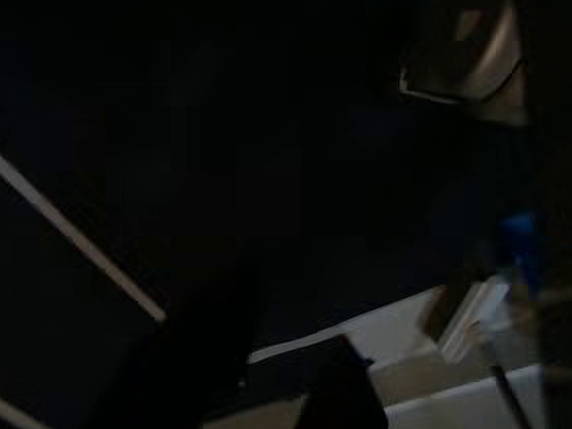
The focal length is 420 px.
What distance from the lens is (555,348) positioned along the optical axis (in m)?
0.071

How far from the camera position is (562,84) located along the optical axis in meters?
0.081

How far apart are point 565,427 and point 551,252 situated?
0.099 feet

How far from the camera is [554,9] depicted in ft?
0.286

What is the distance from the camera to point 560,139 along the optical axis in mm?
76

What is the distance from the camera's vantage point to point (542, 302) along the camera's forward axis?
0.074 metres

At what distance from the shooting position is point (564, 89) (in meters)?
0.080

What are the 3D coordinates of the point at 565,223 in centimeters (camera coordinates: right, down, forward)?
(5.1, 0.2, 7.3)

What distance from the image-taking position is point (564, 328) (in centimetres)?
7.0

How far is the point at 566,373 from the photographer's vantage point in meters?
0.069

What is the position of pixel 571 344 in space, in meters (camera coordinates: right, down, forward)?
(0.050, 0.023, 0.069)

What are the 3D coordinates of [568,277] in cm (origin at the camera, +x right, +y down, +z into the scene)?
(5.0, 1.1, 7.1)

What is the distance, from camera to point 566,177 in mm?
74
